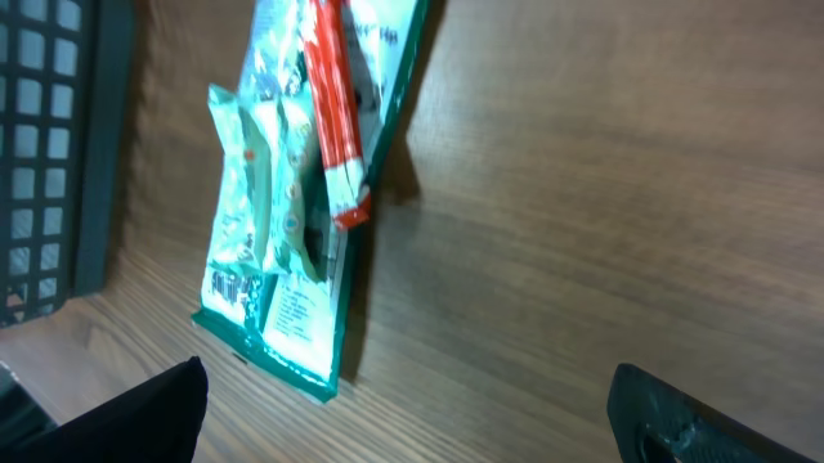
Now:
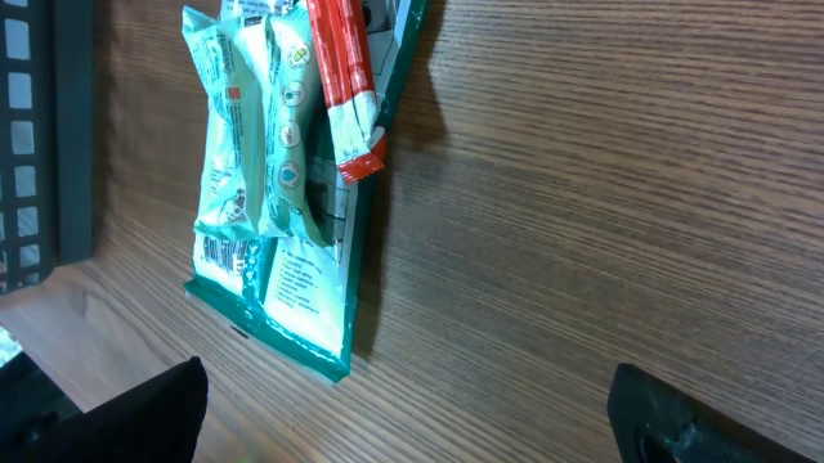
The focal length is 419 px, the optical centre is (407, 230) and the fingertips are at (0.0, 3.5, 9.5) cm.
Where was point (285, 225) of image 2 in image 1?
[285, 264]
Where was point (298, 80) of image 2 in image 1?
[301, 147]
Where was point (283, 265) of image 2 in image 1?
[282, 298]
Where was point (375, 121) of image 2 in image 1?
[363, 181]
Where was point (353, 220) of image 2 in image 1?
[343, 261]
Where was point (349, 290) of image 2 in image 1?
[338, 320]
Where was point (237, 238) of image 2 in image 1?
[243, 274]
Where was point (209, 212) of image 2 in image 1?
[221, 252]
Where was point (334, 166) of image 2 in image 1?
[328, 216]
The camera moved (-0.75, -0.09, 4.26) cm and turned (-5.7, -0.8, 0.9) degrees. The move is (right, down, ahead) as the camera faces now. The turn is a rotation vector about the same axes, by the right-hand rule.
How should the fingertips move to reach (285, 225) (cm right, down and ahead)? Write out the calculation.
Same point in image 1: (285, 264)
Lens distortion: small
With the camera's turn undone = (285, 264) rotated by (5.7, 0.8, -0.9) degrees = (292, 224)
Parallax in x = 292 − 285 = 7 px, too small to triangulate
Depth by eye ≈ 21.4 cm
Right of the camera = (x − centre x) × depth ÷ focal length = (285 − 407) × 21.4 ÷ 419 = -6.2 cm
Down from the camera = (y − centre y) × depth ÷ focal length = (225 − 230) × 21.4 ÷ 419 = -0.3 cm
Offset = (right, down, depth) − fingertips = (-6.2, -0.3, 21.4) − (0.0, 3.5, 9.5) = (-6.2, -3.8, 11.9) cm
Would closing now pinch that exact spot? no
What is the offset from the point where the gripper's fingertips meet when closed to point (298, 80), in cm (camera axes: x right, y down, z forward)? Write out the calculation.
Same point in image 1: (301, 147)
Lens distortion: small
With the camera's turn undone = (301, 147) rotated by (5.7, 0.8, -0.9) degrees = (303, 105)
Parallax in y = 105 − 80 = 25 px
Pixels from centre = 105 − 230 = -125 px
Depth = (focal length × move down − pixels from centre × move ahead) ÷ parallax = (419 × (-0.09) − (-125) × 4.26) ÷ 25 = (-37.71 − (-532.5)) ÷ 25 = 494.79 ÷ 25 = 19.8 cm
Right of the camera = (x − centre x) × depth ÷ focal length = (298 − 407) × 19.8 ÷ 419 = -5.2 cm
Down from the camera = (y − centre y) × depth ÷ focal length = (80 − 230) × 19.8 ÷ 419 = -7.1 cm
Offset = (right, down, depth) − fingertips = (-5.2, -7.1, 19.8) − (0.0, 3.5, 9.5) = (-5.2, -10.6, 10.3) cm
Would closing now pinch that exact spot? no
